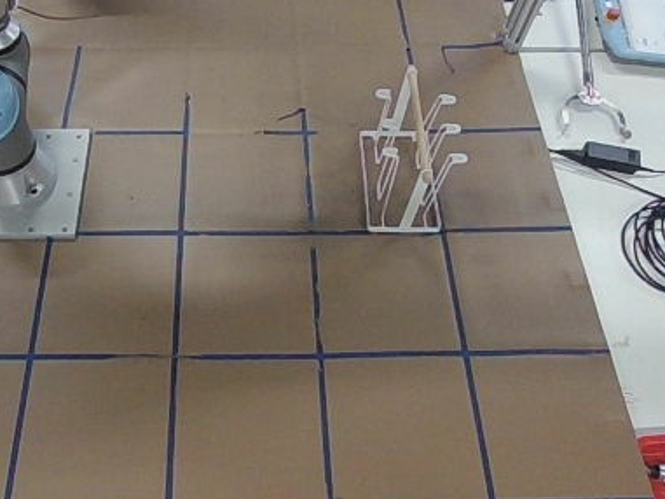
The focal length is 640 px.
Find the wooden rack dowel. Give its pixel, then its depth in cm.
(425, 175), 103.1 cm
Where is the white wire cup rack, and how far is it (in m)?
(402, 180), 1.223 m
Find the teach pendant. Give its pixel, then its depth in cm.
(648, 21), 151.9 cm
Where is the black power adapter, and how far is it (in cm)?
(618, 157), 133.2 cm
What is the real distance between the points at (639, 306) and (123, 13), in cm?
122.9
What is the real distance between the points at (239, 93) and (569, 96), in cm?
73.3
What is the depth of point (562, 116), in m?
1.400
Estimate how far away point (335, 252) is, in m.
1.156
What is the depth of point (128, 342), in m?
1.074
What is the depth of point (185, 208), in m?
1.205
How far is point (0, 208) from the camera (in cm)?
118.9
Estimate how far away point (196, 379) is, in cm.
104.3
